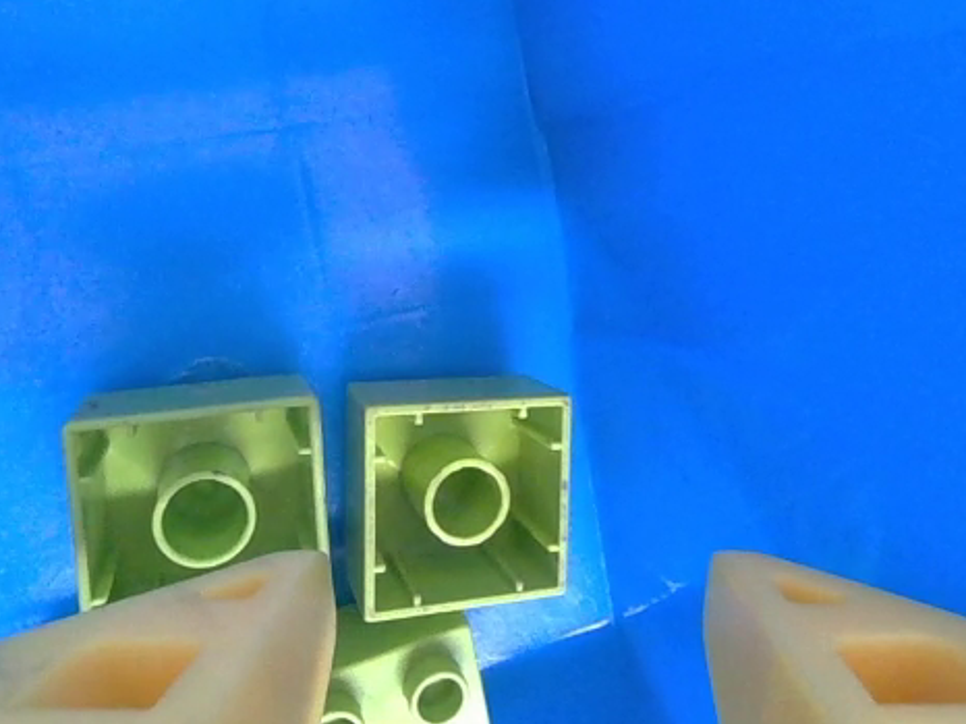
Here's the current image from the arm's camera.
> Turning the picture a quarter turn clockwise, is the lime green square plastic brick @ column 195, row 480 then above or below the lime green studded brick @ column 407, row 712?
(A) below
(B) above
(B)
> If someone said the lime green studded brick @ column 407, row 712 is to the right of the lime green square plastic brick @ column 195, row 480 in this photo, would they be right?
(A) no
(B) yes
(B)
